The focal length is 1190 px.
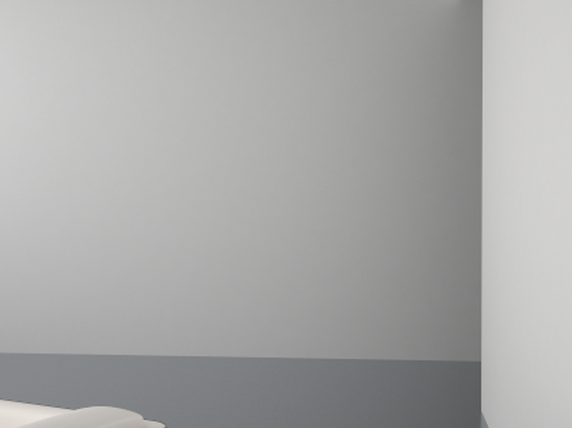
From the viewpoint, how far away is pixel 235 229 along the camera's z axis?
7562 millimetres

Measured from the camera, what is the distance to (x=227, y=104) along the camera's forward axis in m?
7.52

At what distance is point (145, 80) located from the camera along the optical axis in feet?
24.8

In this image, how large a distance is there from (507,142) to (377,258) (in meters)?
2.64

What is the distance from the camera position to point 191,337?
762cm

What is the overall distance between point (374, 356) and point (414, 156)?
1.28m

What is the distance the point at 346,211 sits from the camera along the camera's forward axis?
24.6 feet

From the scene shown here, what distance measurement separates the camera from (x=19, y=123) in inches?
300

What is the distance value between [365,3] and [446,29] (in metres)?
0.53

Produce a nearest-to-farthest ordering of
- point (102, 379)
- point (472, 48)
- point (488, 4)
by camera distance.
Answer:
point (488, 4) < point (102, 379) < point (472, 48)

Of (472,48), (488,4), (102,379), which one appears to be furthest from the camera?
(472,48)

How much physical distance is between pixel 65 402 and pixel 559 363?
3281mm

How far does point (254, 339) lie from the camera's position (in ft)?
24.9

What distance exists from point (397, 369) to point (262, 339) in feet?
2.98

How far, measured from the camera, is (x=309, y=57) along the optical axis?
7.47m

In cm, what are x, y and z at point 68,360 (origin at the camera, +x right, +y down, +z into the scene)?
(-136, 91, 743)

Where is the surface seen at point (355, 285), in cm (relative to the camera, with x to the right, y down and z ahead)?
(44, 44, 753)

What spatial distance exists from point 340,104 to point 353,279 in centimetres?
110

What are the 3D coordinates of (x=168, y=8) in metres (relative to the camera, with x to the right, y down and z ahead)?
(-0.74, -1.30, 7.51)

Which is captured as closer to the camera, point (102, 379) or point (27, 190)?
point (102, 379)

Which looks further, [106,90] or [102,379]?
[106,90]

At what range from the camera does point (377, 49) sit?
7.44 meters
